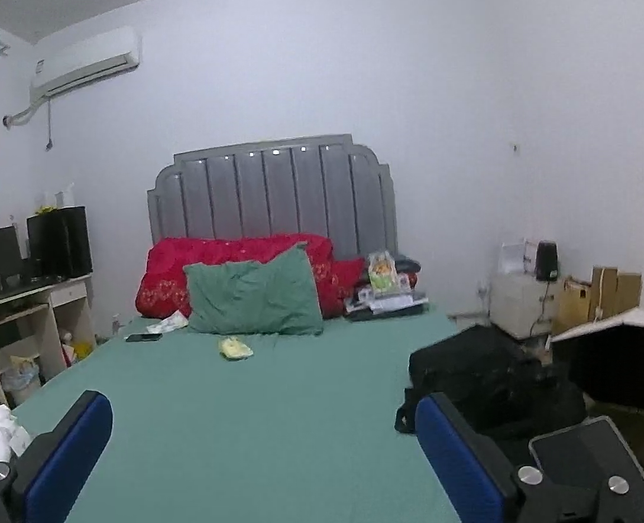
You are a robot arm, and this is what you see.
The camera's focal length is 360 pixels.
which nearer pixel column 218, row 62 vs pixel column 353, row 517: Pixel column 353, row 517
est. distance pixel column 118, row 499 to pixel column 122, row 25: 2.57 metres
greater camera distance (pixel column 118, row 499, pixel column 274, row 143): Pixel column 274, row 143
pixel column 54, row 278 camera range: 1.66 metres
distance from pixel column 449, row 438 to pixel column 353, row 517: 0.51 metres
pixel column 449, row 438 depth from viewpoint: 0.09 metres
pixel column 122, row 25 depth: 1.77 metres
